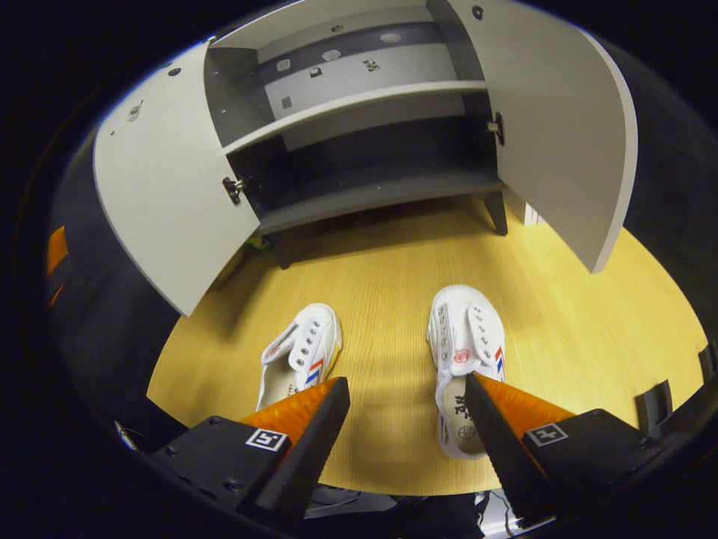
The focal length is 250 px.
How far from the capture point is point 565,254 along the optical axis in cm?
29.7

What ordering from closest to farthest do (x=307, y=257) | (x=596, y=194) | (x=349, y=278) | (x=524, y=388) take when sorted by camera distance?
1. (x=596, y=194)
2. (x=524, y=388)
3. (x=349, y=278)
4. (x=307, y=257)

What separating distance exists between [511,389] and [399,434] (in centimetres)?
17.2

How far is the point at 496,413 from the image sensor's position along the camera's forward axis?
0.08 m

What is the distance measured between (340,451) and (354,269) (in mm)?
342

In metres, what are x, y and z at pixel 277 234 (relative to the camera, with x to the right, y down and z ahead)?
(-0.177, -0.084, 0.490)

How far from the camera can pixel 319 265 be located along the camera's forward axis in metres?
0.49

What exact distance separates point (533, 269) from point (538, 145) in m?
0.23

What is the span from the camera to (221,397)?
1.003 feet

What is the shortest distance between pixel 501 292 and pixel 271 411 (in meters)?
0.33

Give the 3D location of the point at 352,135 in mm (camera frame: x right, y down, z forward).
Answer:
(-35, -410, 551)

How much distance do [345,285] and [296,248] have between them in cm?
23.0

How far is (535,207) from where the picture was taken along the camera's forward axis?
0.21 meters

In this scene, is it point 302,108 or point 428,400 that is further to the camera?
point 302,108

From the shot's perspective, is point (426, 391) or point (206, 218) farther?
point (206, 218)

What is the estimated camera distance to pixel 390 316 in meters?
0.34

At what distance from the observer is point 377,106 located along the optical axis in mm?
486

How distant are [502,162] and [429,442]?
42.4 cm

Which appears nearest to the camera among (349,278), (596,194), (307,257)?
(596,194)

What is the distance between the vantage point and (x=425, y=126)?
19.64 inches

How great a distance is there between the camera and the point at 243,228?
1.304 ft

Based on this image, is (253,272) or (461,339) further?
(253,272)

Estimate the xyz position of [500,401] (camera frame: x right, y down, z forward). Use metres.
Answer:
(0.070, 0.079, 0.090)
